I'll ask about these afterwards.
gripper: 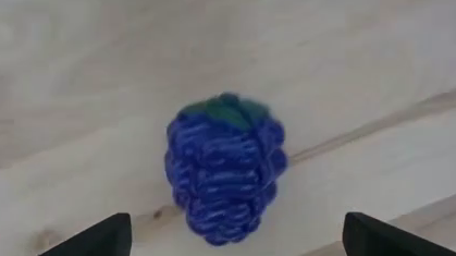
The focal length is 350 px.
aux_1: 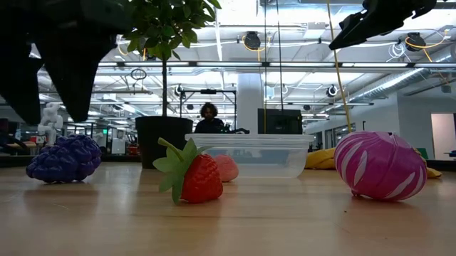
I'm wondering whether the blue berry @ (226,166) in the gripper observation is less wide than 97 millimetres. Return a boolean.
True
